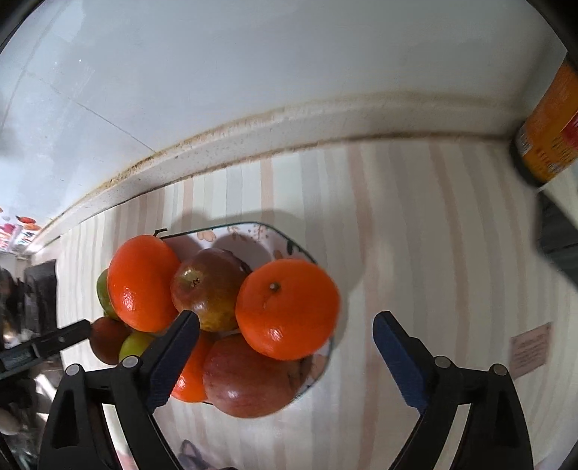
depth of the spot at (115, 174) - 0.23 m
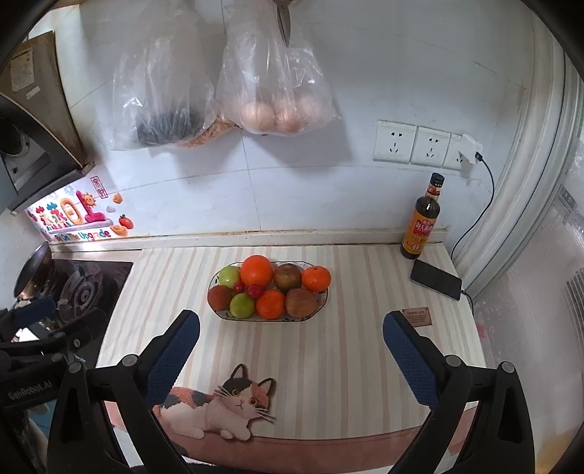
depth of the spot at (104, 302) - 0.50 m
